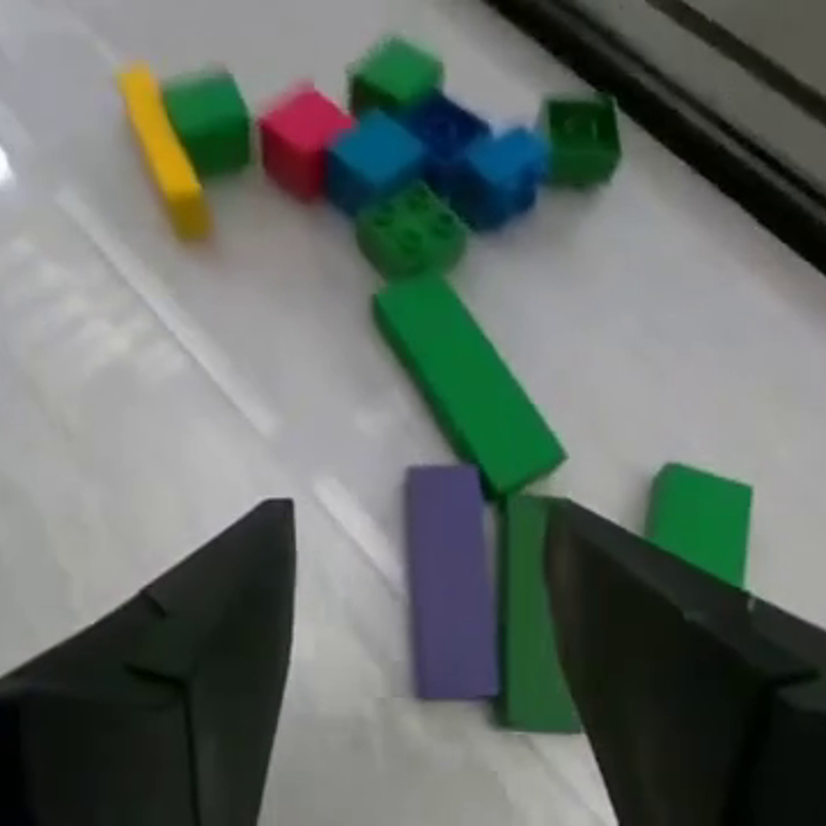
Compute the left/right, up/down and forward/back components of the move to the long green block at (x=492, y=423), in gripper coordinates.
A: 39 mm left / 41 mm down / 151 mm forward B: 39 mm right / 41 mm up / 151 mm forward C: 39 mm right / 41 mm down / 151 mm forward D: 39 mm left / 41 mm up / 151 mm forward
C

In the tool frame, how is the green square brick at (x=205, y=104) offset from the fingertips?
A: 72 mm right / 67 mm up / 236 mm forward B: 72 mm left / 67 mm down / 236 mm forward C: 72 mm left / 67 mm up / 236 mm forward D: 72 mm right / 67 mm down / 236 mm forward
C

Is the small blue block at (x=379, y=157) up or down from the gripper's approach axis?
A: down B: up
B

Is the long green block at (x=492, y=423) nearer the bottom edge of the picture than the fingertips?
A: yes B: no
B

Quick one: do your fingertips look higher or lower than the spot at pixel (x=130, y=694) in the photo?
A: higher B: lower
A

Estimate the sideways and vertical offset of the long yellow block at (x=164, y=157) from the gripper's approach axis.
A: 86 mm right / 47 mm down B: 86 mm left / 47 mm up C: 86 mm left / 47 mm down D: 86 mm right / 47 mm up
B

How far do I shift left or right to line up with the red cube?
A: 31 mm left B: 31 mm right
A

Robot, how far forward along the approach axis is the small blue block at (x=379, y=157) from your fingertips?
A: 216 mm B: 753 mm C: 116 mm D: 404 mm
A

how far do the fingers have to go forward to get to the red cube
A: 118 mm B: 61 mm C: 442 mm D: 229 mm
D

